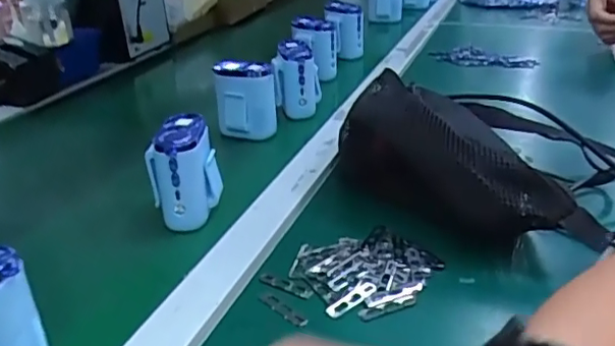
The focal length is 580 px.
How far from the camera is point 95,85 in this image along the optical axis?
39.28 inches

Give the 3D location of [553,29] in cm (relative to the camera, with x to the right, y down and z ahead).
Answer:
(45.1, -26.4, 106.8)

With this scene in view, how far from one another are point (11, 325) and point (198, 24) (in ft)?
3.024

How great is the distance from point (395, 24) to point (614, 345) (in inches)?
40.77

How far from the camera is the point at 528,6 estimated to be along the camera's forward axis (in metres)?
1.113

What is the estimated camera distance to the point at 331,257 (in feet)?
1.480

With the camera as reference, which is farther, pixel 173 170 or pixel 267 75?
pixel 267 75

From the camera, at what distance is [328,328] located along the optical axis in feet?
1.283

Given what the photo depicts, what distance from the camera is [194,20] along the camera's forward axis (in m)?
1.157

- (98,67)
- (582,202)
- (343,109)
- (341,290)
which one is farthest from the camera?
(98,67)

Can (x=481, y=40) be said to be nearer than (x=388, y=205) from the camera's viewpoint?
No

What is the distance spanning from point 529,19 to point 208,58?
615 mm

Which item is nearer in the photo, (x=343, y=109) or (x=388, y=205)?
(x=388, y=205)

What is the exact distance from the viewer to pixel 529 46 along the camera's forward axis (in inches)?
44.52

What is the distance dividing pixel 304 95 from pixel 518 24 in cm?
59.2

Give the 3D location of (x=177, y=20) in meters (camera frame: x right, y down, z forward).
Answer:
(-0.244, -0.286, 1.094)

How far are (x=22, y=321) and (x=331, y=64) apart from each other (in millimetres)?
632

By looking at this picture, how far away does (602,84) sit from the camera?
0.801 m

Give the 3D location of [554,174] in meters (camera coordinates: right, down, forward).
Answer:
(0.235, 0.001, 0.556)

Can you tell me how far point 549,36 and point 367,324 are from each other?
0.860 metres

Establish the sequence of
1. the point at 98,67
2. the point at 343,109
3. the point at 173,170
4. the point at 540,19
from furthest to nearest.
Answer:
the point at 540,19
the point at 98,67
the point at 343,109
the point at 173,170

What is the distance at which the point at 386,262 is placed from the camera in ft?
1.456

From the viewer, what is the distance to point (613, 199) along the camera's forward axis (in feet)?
1.689
